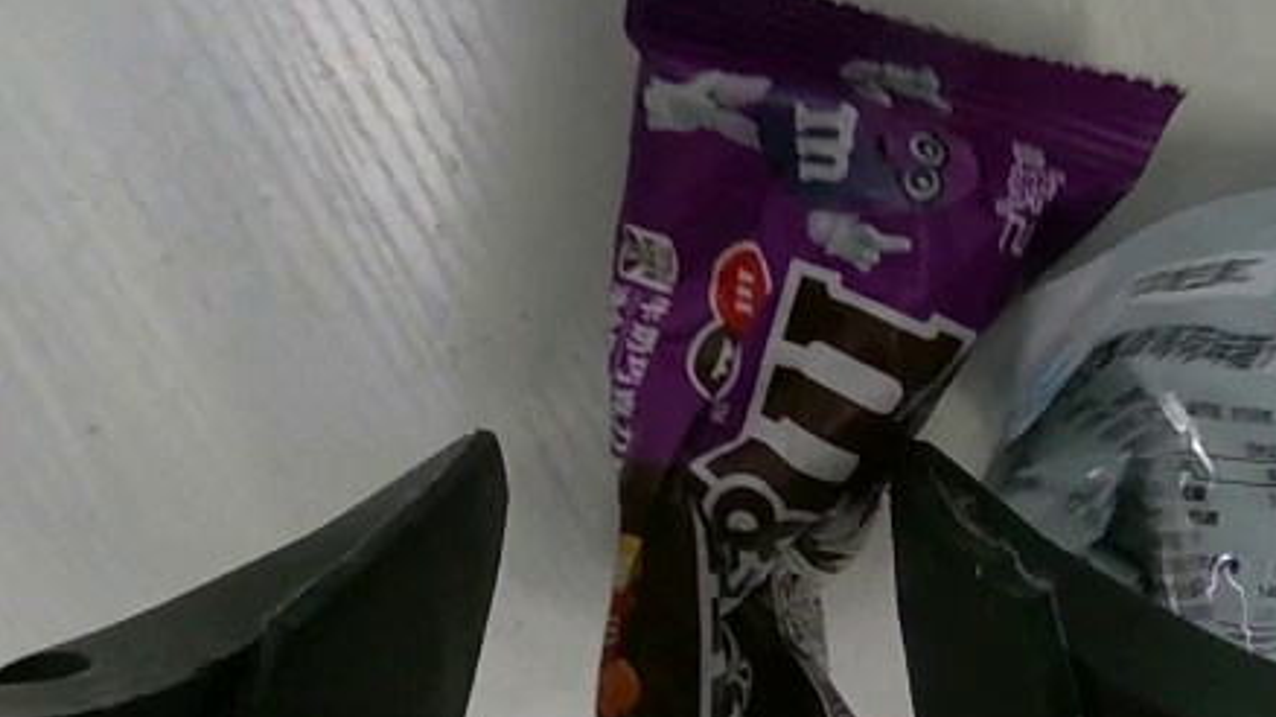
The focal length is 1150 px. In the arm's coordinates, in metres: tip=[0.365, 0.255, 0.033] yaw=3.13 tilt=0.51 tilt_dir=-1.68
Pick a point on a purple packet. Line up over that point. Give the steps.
Purple packet: at (849, 179)
Spot straight below the gripper: (695, 462)
Gap right in the image ≈ 0.017 m
Gap up in the image ≈ 0.040 m
Image right, in the arm's axes = (cos(yaw), sin(yaw)) = (cos(3.13), sin(3.13)) = (-1.000, 0.012)
Image up, in the arm's axes = (-sin(yaw), cos(yaw)) = (-0.012, -1.000)
Move = gap right × image right + gap up × image up = 0.017 × (-1.000, 0.012) + 0.040 × (-0.012, -1.000) = (-0.017, -0.040) m
Target = tip + move = (0.365, 0.255) + (-0.017, -0.040) = (0.348, 0.215) m
Distance to move = √((-0.017)² + (-0.040)²) = 0.043 m
Lined up before moving (within 0.02 m)? 0.043 ≥ 0.02, so no
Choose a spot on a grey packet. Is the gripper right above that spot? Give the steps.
Grey packet: at (1219, 377)
Spot straight below the gripper: (695, 462)
Gap right in the image ≈ 0.068 m
Gap up in the image ≈ 0.011 m
Image right, in the arm's axes = (cos(yaw), sin(yaw)) = (cos(3.13), sin(3.13)) = (-1.000, 0.012)
Image up, in the arm's axes = (-sin(yaw), cos(yaw)) = (-0.012, -1.000)
Move = gap right × image right + gap up × image up = 0.068 × (-1.000, 0.012) + 0.011 × (-0.012, -1.000) = (-0.068, -0.010) m
Target = tip + move = (0.365, 0.255) + (-0.068, -0.010) = (0.297, 0.245) m
Distance to move = √((-0.068)² + (-0.010)²) = 0.069 m
Lined up (within 0.02 m)? 0.069 ≥ 0.02, so no
